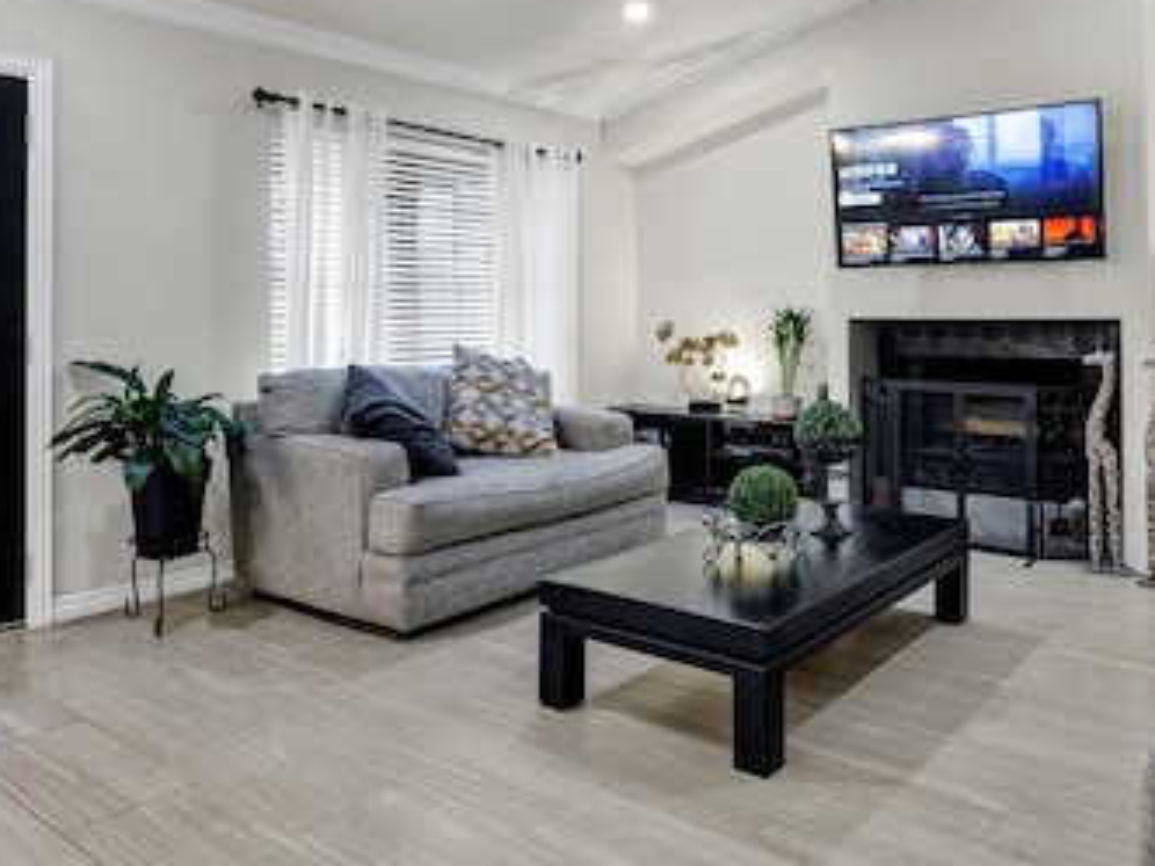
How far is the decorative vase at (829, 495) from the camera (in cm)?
338.1
